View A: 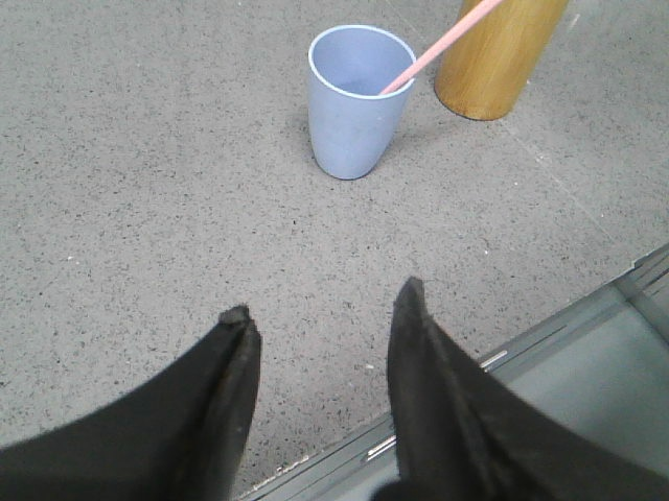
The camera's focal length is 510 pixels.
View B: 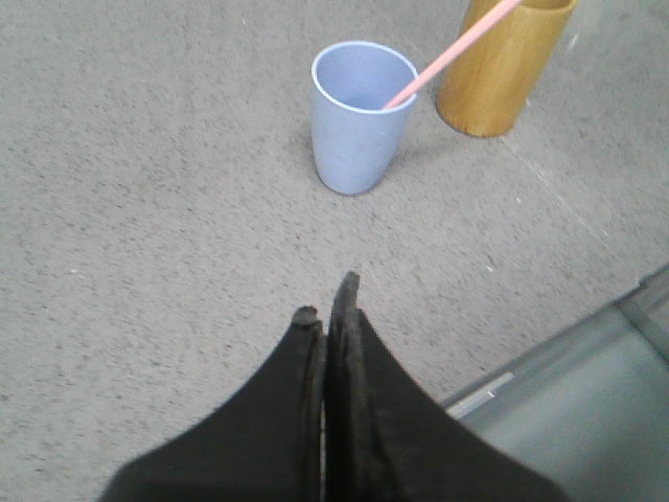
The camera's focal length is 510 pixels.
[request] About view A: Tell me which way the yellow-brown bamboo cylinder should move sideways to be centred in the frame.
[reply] Left.
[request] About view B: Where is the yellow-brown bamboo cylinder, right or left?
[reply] Right.
